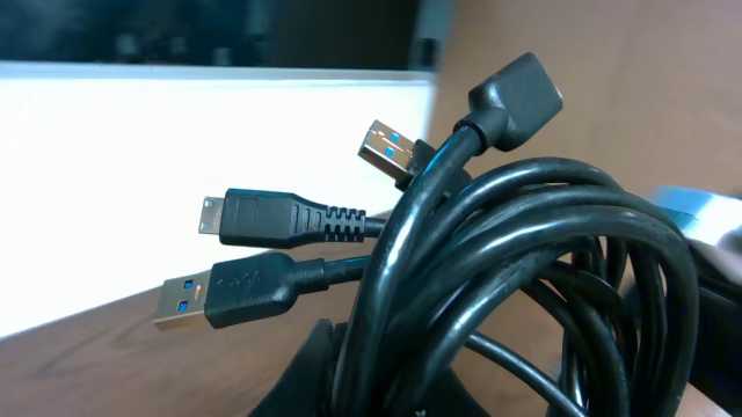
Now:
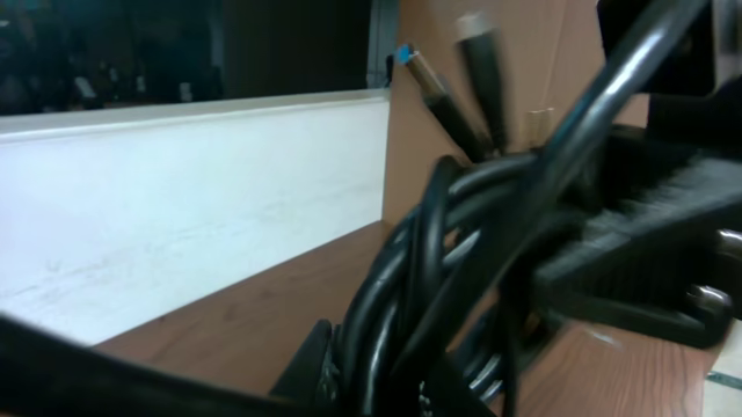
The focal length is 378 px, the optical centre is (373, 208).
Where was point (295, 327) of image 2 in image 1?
[323, 300]
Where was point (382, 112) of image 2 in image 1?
[425, 97]
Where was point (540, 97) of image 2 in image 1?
[596, 98]
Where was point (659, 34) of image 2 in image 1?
moved
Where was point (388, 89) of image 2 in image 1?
[435, 74]
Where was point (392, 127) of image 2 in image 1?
[434, 113]
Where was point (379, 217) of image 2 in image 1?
hidden
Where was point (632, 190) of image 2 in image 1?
moved
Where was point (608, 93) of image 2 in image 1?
moved
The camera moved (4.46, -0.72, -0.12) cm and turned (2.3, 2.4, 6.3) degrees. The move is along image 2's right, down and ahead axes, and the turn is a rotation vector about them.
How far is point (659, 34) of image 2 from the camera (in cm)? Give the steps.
Match in image 1: it moved, so can't triangulate
Depth ≈ 6.8 cm
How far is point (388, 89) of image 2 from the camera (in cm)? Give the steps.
Match in image 1: (435, 74)
Lens distortion: small
With the camera's turn undone = (435, 74) rotated by (-2.3, -2.4, -6.3) degrees = (404, 86)
Parallax in x = 404 - 388 = 16 px
Pixels from centre = 404 - 373 = 31 px
Depth = (focal length · move right - pixels from centre · move ahead) / parallax = (378 · 4.46 - 31 · (-0.12)) / 16 = (1685.88 - (-3.72)) / 16 = 1689.6 / 16 = 105.6 cm
